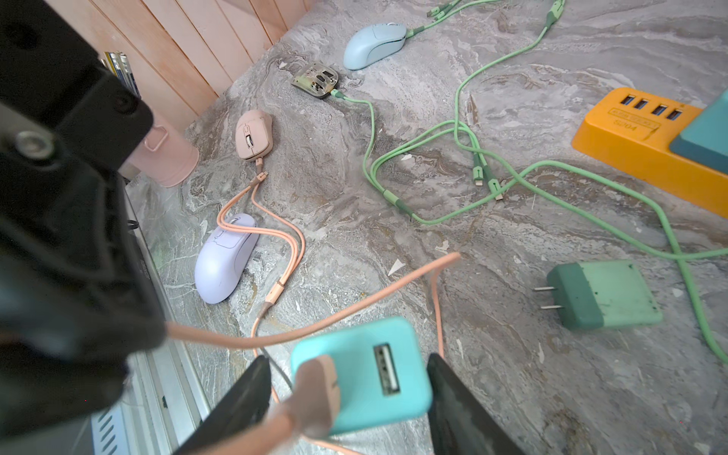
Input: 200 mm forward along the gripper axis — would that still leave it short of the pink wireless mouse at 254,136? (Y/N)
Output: Y
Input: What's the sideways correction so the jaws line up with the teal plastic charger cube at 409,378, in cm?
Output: For the teal plastic charger cube at 409,378: 1.8 cm right.
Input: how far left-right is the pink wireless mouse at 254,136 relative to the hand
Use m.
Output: From here, 0.155 m left.
